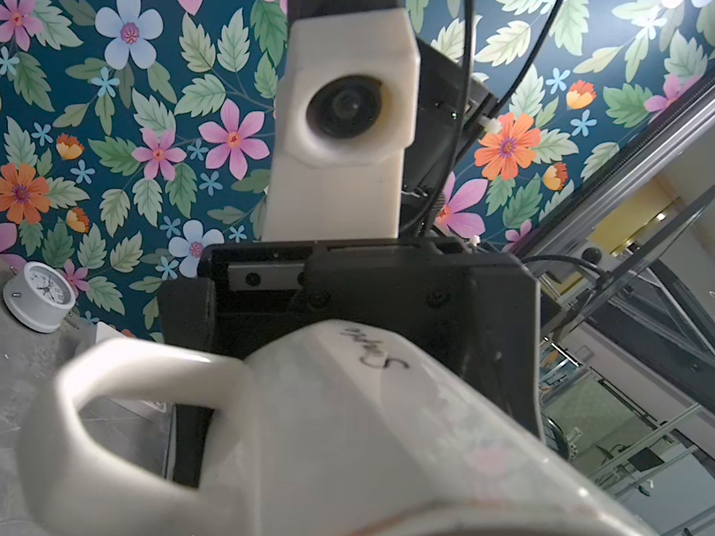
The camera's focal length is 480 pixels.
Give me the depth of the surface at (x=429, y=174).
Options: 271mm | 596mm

271mm

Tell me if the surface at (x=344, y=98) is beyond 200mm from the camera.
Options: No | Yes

No

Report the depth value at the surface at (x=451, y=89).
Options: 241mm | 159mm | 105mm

241mm

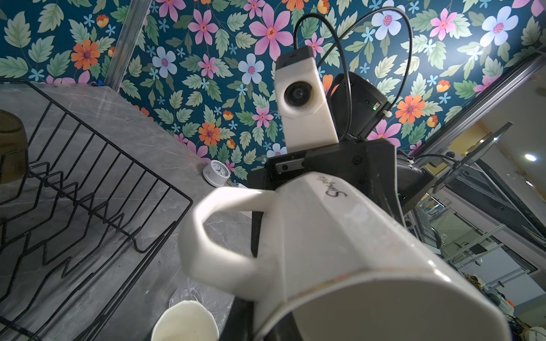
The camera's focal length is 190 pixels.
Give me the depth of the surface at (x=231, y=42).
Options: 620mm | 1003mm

620mm

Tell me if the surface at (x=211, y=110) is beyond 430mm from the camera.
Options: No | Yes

Yes

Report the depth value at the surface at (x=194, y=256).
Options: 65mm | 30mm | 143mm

65mm

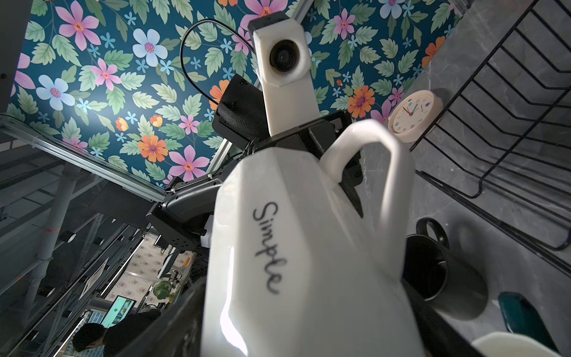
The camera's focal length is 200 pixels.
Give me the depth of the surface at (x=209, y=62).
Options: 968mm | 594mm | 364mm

594mm

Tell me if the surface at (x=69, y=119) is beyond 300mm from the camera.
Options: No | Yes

Yes

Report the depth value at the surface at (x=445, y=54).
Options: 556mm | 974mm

556mm

